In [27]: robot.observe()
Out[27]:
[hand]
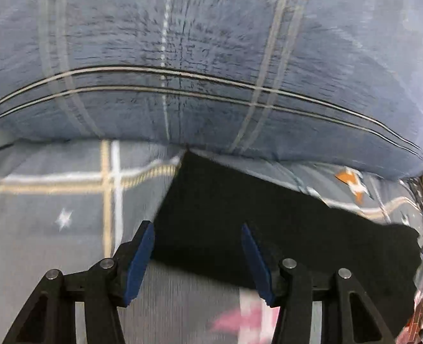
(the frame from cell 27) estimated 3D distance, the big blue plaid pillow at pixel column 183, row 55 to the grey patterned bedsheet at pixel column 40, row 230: 18.3 cm
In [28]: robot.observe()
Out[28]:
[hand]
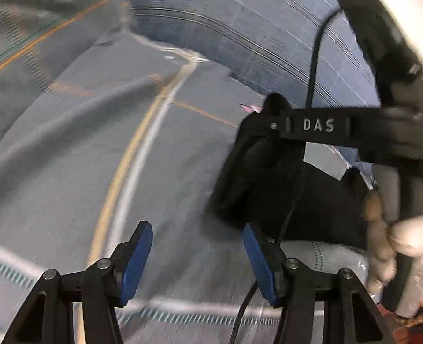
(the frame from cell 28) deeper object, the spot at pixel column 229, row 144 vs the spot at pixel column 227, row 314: the spot at pixel column 229, row 144
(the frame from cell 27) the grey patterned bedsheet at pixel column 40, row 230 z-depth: 11.6 cm
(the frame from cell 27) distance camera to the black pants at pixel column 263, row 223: 16.9 cm
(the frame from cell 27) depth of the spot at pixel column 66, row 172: 14.4 cm
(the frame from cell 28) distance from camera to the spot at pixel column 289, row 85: 42.7 cm
